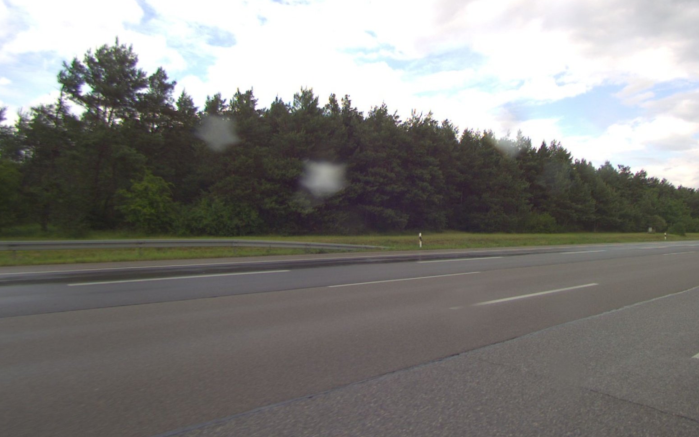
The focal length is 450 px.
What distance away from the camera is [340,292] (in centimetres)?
941

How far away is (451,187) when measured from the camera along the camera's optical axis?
175 feet

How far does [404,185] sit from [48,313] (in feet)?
123

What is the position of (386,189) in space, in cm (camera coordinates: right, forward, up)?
(343, 4123, 259)

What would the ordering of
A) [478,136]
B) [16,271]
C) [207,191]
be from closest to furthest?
[16,271]
[207,191]
[478,136]

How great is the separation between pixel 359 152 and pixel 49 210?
24.3 m

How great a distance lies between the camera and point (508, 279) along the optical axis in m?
11.9

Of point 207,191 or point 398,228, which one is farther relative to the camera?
point 398,228

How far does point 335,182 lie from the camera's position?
39.1 m

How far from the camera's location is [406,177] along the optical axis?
157 feet

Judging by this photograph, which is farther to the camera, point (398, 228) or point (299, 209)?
point (398, 228)

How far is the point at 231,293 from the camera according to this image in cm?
945

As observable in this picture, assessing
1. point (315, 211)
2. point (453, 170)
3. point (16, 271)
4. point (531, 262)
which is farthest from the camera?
point (453, 170)

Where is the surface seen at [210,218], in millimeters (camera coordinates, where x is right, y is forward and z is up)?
(-9650, 31935, -40)

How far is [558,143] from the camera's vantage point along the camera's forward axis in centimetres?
7489

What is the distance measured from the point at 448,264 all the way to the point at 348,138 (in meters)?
30.2

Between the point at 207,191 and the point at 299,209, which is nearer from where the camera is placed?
the point at 299,209

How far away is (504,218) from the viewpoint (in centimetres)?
5535

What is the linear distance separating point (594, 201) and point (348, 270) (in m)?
56.6

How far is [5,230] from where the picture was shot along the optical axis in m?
32.2

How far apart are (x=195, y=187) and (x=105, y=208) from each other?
7.07 m

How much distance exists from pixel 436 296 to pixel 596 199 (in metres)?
71.9

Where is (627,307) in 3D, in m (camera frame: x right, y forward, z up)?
(5.06, 7.85, -1.56)
